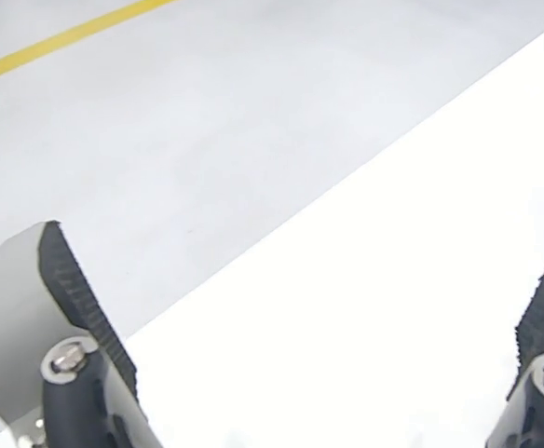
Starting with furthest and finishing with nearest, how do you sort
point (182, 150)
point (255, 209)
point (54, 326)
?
point (182, 150), point (255, 209), point (54, 326)

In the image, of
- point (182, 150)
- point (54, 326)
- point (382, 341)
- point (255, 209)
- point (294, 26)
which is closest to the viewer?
point (54, 326)

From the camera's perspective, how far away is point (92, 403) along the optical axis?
0.079 metres

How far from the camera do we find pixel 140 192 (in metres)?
1.277

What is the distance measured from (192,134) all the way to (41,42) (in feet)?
2.699

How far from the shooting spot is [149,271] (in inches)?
44.25

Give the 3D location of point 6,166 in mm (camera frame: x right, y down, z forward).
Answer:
(-765, -167, 1363)

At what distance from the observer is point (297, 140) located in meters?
1.372

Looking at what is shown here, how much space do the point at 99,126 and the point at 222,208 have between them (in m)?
0.528

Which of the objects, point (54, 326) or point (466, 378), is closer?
point (54, 326)

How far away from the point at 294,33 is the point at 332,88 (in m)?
0.364

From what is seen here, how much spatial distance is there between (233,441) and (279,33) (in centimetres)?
168.6

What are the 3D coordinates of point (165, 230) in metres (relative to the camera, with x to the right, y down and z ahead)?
(-0.275, 0.018, 1.195)

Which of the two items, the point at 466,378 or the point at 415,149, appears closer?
the point at 466,378

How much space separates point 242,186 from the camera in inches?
50.03

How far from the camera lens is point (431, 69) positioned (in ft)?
5.158

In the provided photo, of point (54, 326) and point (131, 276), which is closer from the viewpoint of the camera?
point (54, 326)

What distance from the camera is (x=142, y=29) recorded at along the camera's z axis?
1777 mm

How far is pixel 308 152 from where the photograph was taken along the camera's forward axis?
1340mm

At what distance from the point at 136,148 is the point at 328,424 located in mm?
1223

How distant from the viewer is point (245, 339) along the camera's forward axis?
0.337 metres

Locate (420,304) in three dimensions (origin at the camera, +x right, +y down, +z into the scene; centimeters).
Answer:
(12.1, 6.5, 35.2)

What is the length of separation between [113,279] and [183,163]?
401mm
